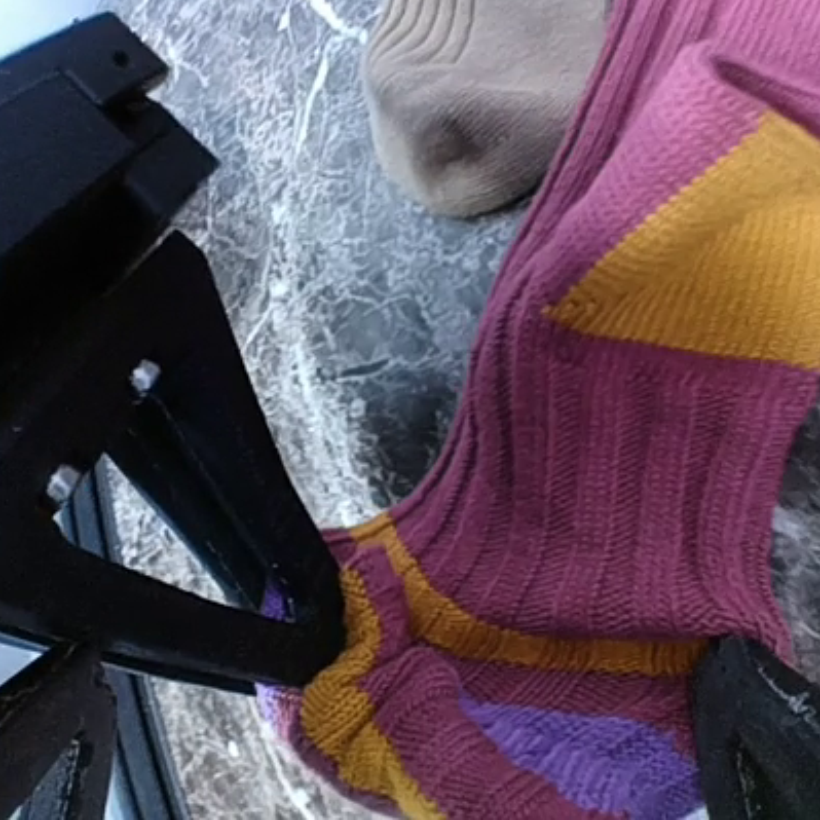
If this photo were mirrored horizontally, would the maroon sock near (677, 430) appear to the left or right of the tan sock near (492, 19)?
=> Left
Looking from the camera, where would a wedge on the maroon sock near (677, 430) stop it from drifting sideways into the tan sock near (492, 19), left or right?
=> Left
